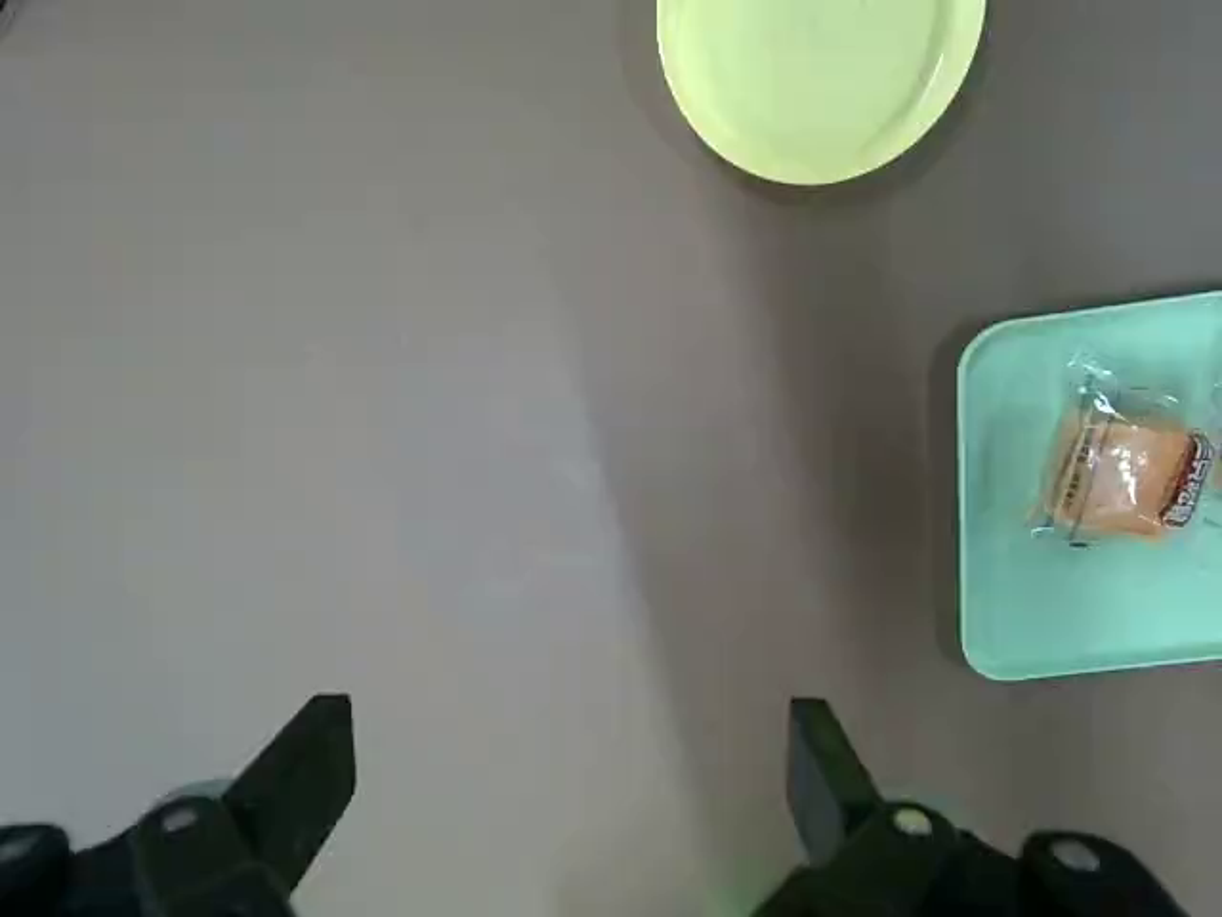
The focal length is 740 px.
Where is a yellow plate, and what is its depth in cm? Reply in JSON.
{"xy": [804, 90], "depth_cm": 44.5}
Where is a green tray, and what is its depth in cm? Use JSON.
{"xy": [1051, 606], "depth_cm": 53.3}
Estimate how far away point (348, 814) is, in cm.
62.2
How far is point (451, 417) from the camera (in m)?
0.518
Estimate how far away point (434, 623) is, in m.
0.565
